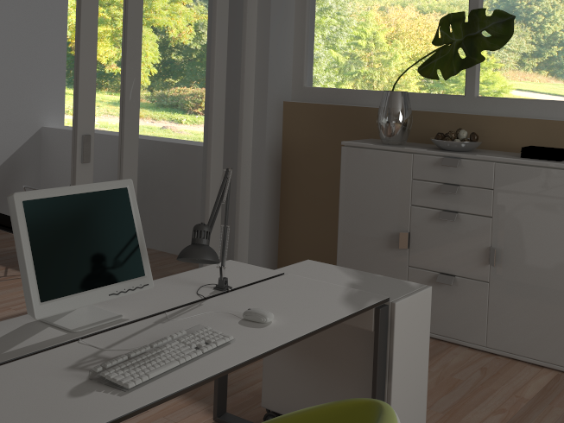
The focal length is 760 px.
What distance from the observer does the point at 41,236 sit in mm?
2408

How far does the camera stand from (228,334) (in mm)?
2484

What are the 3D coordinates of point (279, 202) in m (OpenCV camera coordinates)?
(-0.02, -0.07, 5.60)

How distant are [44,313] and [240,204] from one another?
3128 millimetres

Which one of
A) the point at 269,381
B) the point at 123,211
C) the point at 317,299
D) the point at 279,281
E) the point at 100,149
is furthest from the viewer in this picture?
the point at 100,149

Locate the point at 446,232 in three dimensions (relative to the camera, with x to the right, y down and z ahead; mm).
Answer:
(943, 120, 4398)

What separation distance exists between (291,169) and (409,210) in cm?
123

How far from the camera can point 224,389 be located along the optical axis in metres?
3.48

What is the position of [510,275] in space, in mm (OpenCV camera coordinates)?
(1246, 348, 4200)

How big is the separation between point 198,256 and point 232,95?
2927mm

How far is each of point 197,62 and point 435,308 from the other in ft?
6.95

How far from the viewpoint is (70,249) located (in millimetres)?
2478

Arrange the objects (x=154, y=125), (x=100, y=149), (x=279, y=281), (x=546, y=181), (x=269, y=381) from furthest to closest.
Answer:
(x=154, y=125), (x=100, y=149), (x=546, y=181), (x=269, y=381), (x=279, y=281)

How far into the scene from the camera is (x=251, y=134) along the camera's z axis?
5.43m

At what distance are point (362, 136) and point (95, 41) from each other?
1877mm

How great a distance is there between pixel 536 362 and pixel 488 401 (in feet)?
1.95

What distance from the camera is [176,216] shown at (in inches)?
194

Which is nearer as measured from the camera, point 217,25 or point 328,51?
point 217,25

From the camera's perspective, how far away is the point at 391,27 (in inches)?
196

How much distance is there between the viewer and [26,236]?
2.36m

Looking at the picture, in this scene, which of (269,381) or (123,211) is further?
(269,381)

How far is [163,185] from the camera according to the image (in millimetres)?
4789

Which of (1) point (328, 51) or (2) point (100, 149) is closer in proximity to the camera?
(2) point (100, 149)
